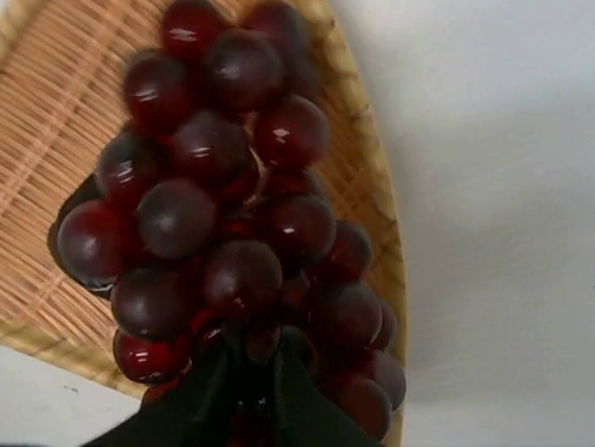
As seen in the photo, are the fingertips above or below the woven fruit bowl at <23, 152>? The fingertips appear below the woven fruit bowl at <23, 152> in the photo.
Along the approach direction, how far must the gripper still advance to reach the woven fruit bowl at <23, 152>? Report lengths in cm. Around 11.6 centimeters forward.
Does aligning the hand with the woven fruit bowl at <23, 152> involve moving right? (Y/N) N
